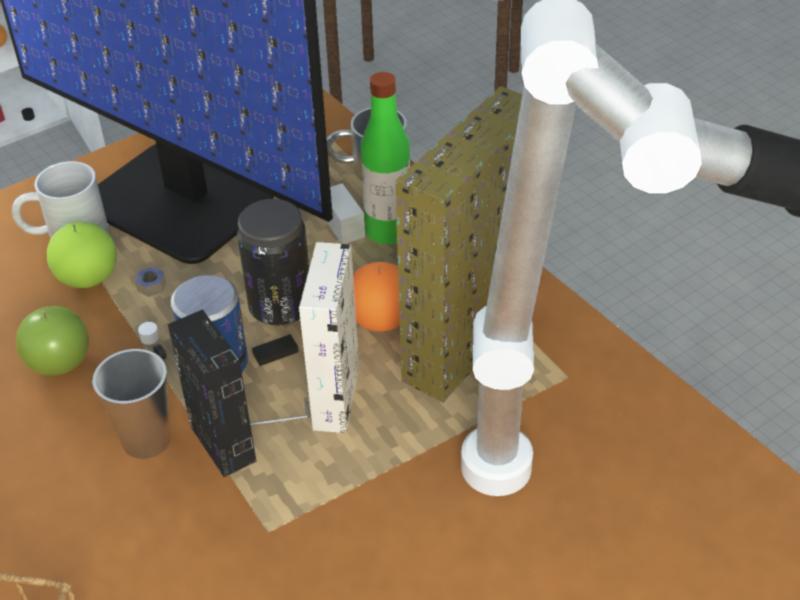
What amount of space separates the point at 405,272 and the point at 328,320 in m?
0.103

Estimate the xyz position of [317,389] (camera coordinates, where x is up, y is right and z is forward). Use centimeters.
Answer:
(-9.5, -8.7, 128.0)

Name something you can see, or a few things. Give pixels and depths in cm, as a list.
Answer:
- block (346, 216): 152.5 cm
- bottle (383, 160): 145.3 cm

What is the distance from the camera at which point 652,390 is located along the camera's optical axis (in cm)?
136.4

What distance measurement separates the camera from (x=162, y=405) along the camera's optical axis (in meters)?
1.266

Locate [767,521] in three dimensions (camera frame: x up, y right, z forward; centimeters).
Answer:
(-22.6, 37.5, 123.4)

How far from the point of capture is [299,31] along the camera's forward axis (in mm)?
1259

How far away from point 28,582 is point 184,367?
0.848ft

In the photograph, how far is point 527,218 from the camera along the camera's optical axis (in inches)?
39.90

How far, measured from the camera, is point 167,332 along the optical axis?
144.3cm

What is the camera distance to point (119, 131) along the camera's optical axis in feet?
9.707

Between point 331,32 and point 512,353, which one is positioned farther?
point 331,32

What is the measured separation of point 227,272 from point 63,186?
24.5 centimetres

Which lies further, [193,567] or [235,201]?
[235,201]

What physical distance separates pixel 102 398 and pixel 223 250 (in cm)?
36.0

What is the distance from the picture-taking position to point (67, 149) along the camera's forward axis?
2911mm

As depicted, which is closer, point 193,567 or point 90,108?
point 193,567

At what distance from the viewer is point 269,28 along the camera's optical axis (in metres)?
1.285
